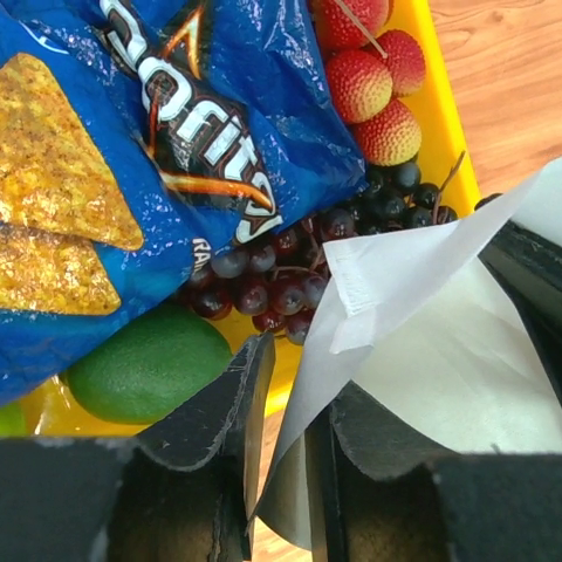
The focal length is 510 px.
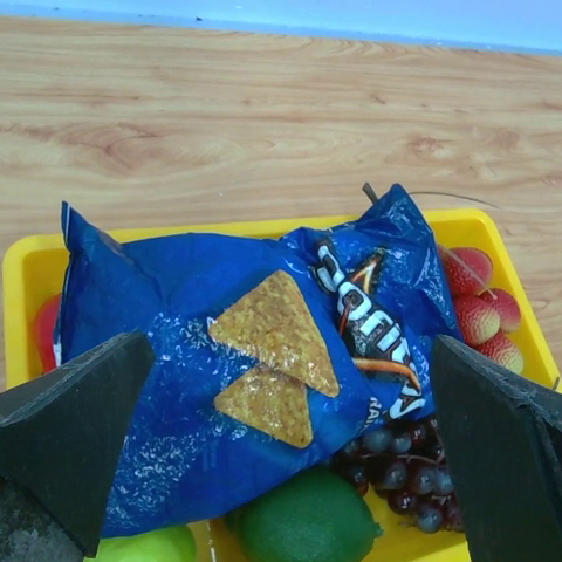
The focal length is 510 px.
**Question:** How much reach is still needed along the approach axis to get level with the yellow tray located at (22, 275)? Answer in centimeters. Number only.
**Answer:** 11.3

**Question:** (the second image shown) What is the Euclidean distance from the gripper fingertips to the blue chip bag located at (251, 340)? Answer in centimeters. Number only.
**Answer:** 11.2

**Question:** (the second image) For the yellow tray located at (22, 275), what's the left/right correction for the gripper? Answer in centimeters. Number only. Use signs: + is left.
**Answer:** 15.8

